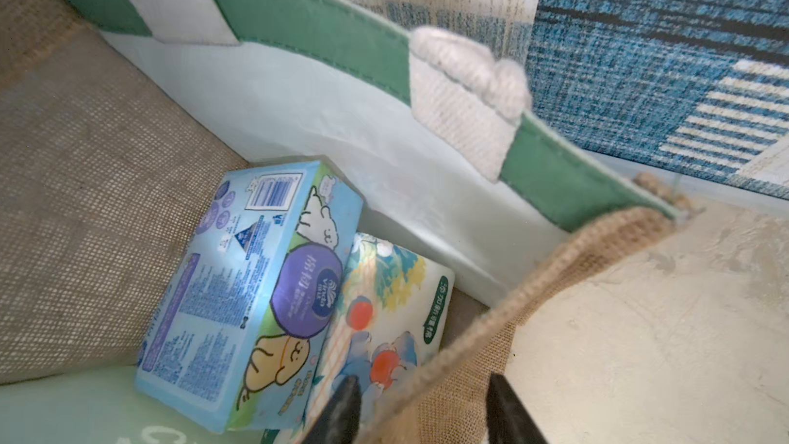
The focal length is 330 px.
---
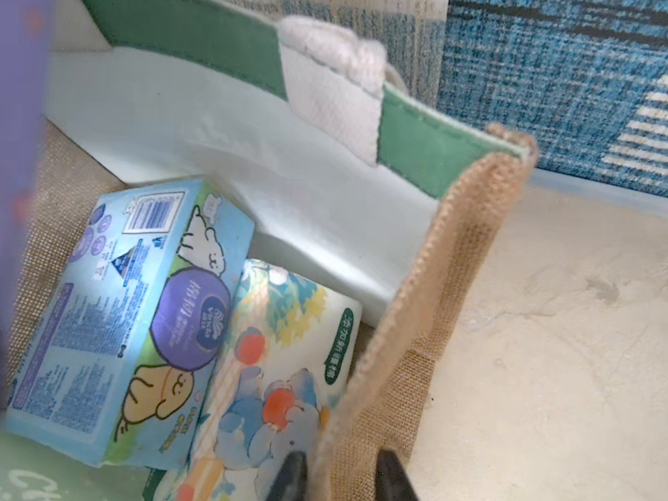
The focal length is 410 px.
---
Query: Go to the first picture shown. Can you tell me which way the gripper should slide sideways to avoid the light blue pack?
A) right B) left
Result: A)
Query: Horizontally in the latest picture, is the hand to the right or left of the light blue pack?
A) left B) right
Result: B)
